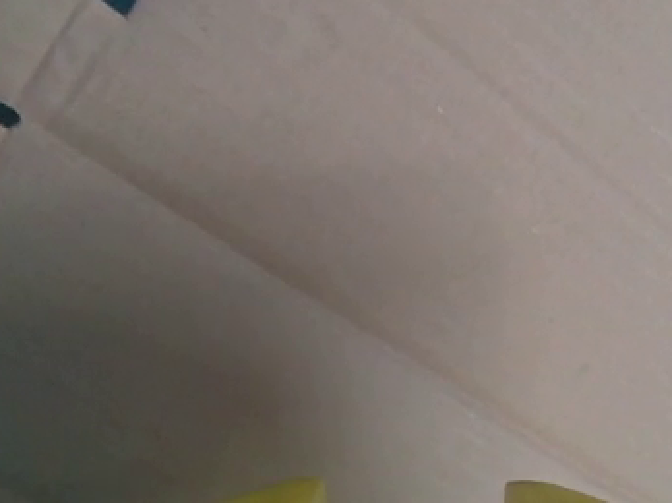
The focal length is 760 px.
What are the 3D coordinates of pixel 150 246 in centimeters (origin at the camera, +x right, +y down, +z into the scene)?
(-2.3, -0.1, 9.5)

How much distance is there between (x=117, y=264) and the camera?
9.5 cm

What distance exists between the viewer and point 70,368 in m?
0.097

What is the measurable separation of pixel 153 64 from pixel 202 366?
38mm

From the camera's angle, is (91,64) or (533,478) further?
(533,478)

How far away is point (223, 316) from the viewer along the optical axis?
99 mm

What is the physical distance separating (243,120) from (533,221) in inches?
1.62

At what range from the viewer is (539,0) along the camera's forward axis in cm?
9.3

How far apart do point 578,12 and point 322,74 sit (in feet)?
0.111

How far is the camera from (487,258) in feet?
0.337

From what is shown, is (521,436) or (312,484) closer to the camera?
(312,484)

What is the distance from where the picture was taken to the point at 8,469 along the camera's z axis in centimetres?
9.9

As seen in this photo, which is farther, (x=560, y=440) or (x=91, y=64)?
(x=560, y=440)

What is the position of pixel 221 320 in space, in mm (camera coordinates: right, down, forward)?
(-14, 9, 99)

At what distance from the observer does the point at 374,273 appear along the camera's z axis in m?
0.101

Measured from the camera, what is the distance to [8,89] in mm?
88

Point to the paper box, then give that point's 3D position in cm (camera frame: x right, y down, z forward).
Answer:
(521,167), at (2.5, -1.1, 9.9)
